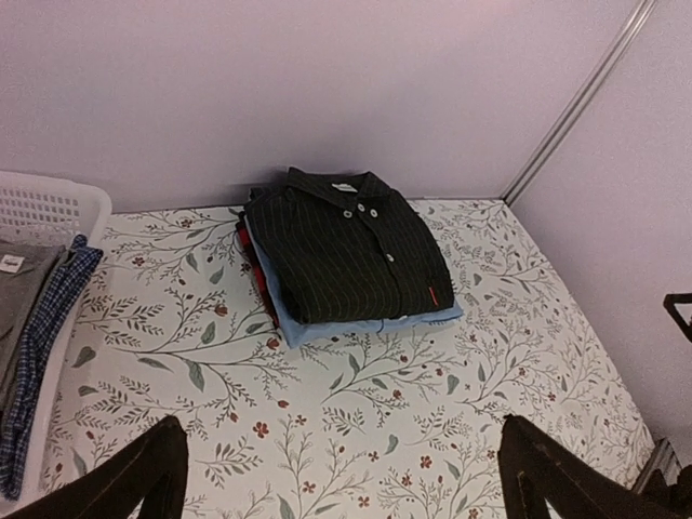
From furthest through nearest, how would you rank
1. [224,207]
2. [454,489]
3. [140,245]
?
[224,207], [140,245], [454,489]

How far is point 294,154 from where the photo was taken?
52.2 centimetres

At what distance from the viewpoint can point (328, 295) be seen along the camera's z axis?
0.377 meters

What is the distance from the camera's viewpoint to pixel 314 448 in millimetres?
356

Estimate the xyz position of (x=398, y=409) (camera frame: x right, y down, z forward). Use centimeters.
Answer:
(6.8, 18.8, 42.0)

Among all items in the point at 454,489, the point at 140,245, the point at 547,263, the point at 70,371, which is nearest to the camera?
the point at 70,371

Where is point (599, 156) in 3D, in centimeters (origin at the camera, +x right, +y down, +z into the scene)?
(57.5, -22.1, 66.8)

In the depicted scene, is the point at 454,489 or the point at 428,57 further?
the point at 428,57

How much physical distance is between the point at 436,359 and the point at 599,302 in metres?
0.506

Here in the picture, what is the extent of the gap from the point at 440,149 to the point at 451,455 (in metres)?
0.508

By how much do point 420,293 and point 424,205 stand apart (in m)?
0.309

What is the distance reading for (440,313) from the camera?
1.612 feet

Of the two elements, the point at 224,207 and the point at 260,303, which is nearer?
the point at 260,303

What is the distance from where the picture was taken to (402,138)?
586 millimetres

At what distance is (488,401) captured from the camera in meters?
0.468

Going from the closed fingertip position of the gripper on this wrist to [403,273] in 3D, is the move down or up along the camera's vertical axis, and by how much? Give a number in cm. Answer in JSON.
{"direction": "up", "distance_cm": 2.9}

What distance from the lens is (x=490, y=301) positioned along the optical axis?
1.981 ft

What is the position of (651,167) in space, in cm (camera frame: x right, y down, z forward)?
(64.0, -18.2, 56.3)

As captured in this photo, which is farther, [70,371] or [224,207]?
[224,207]

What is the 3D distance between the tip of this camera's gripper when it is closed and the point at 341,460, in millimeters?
313

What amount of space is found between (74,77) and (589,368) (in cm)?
92.6

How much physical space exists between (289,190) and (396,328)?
0.220 metres

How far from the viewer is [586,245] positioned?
0.724 m

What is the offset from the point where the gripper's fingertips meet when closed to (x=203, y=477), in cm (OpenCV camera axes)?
(-13.6, 16.6, 20.4)

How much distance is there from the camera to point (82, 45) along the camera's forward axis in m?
0.272

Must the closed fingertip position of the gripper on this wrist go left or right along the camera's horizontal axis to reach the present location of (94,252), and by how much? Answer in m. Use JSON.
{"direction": "left", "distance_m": 0.219}

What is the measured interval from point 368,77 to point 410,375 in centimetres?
40.2
